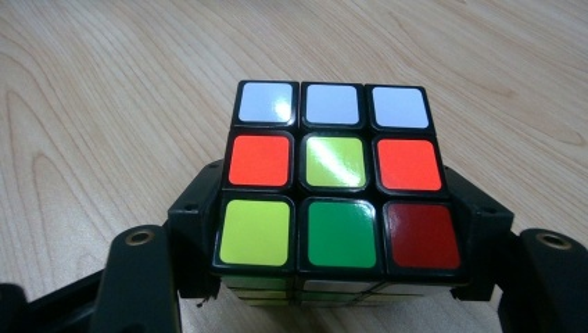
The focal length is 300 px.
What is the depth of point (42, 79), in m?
0.163
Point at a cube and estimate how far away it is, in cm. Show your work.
Pixel: (340, 182)
Opposite edges: (222, 191), (450, 197)
Size in pixels = sqrt((450 - 222)^2 + (197 - 191)^2) = 228 px
Actual size: about 5.0 cm
Distance = focal length * actual size / size in pixels = 300 * 5.0 / 228 = 6.6 cm
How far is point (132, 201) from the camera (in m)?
0.128
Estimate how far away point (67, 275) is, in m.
0.112
